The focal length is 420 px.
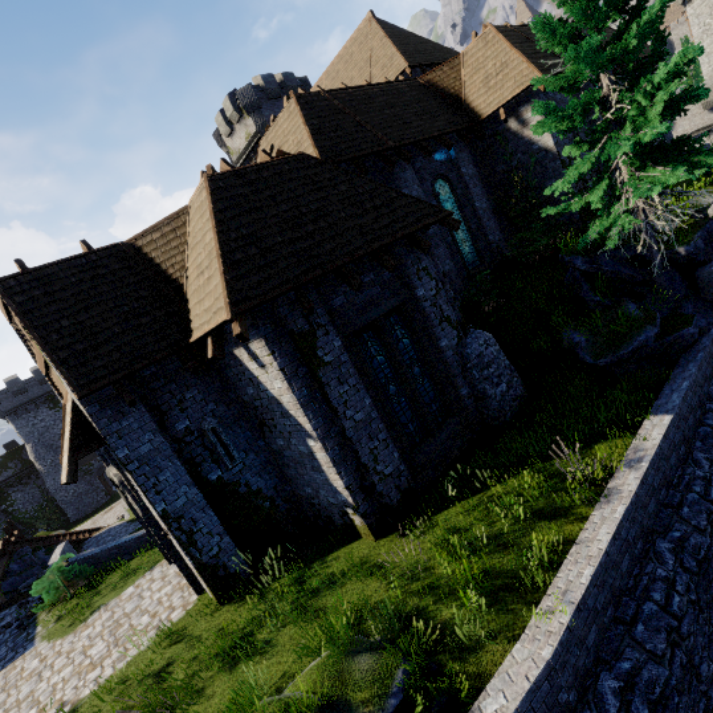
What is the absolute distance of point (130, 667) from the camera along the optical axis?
957 centimetres

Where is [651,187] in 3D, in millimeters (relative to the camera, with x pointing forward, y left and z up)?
(10052, -6966, 3955)

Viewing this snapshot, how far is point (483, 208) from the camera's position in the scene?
60.3 feet

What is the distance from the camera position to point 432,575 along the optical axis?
7704 mm

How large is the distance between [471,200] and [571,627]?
53.6 feet

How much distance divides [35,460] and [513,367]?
54451 millimetres

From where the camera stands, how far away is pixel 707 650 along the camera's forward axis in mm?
6671

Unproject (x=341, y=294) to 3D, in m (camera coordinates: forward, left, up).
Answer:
(9.96, 0.33, 1.40)

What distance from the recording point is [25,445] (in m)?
48.2

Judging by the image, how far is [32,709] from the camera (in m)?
9.88

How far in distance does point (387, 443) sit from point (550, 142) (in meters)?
14.5

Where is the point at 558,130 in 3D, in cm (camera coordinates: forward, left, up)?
(1231, -577, 639)

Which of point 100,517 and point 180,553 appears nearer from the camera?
point 180,553

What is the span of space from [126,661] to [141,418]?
19.4 feet

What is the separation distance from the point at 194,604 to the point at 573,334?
12.7 m

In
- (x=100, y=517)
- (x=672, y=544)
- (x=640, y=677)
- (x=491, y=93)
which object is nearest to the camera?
(x=640, y=677)

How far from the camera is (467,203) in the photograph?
18141mm

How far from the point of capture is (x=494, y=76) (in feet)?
58.2

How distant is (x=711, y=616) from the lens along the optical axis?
7.02 m

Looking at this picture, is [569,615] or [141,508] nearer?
[569,615]

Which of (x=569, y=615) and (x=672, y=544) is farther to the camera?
(x=672, y=544)

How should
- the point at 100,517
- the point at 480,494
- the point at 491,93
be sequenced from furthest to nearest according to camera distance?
the point at 100,517, the point at 491,93, the point at 480,494

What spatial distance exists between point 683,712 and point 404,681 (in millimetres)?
4247
